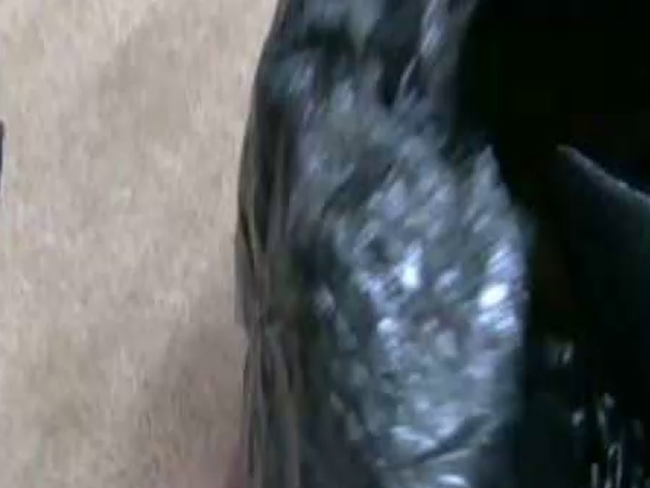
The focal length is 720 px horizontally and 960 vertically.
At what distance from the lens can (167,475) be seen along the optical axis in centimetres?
33.3

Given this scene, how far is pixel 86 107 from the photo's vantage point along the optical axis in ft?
1.196

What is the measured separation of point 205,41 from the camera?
0.393 meters

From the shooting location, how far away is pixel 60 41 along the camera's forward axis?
1.211 feet

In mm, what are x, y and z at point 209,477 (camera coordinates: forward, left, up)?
(338, 55, -82)

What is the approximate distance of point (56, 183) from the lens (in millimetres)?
351

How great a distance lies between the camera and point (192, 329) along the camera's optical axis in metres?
0.352

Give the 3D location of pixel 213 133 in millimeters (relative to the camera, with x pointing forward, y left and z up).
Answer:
(380, 61, 45)

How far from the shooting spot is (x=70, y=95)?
36.4cm

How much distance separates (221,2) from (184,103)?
0.055 meters

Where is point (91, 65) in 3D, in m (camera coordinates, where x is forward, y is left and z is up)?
(0.371, 0.128, 0.073)

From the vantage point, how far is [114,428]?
33.1 centimetres

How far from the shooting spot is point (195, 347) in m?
0.351
